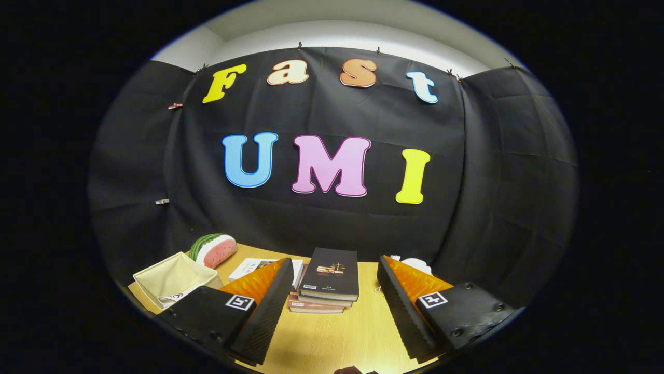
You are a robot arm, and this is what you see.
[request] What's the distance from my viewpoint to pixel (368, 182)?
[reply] 819 mm
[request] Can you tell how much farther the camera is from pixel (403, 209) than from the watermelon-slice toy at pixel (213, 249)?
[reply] 324 mm
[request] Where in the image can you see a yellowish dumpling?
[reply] not in this picture
